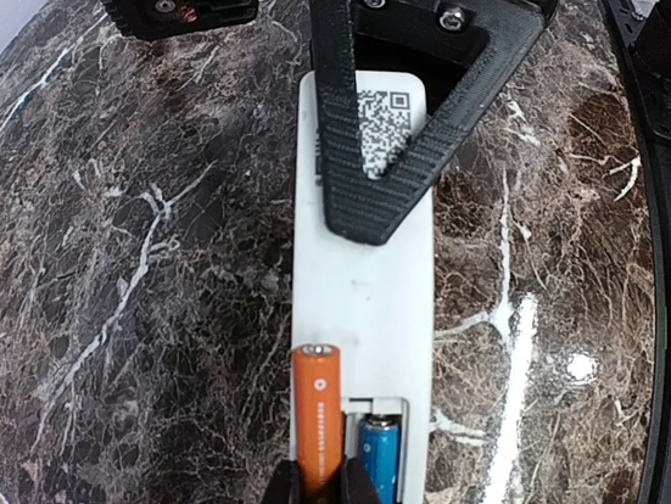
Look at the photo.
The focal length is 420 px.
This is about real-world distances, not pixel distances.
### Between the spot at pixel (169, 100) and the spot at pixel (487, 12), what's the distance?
277 millimeters

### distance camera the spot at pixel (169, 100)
300 millimeters

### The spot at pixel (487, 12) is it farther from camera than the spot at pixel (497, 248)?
no

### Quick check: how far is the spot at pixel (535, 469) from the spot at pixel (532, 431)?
21 millimeters

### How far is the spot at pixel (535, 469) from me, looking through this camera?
186 millimeters

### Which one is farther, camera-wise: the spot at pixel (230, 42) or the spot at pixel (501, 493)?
the spot at pixel (230, 42)

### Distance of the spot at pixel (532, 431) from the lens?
194 millimeters

